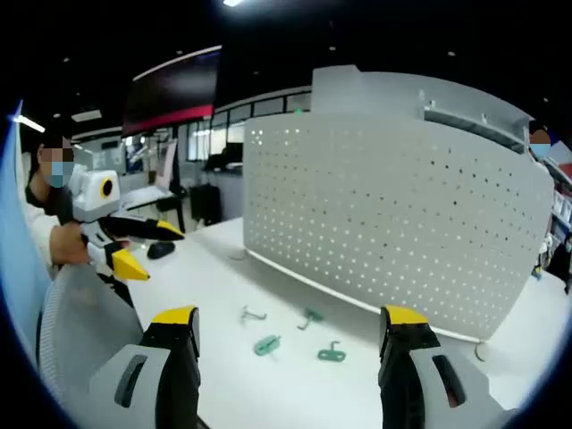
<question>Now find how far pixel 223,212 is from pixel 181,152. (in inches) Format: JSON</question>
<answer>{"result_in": 138.0}</answer>
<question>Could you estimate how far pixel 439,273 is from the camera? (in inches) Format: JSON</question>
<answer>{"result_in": 9.7}</answer>
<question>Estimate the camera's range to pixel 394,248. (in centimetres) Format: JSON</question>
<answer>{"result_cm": 29.4}</answer>
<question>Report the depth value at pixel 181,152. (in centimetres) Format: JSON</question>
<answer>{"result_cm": 463.8}</answer>
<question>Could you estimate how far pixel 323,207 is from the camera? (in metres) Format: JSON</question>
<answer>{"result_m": 0.363}</answer>
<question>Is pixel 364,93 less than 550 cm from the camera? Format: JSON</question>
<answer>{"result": true}</answer>
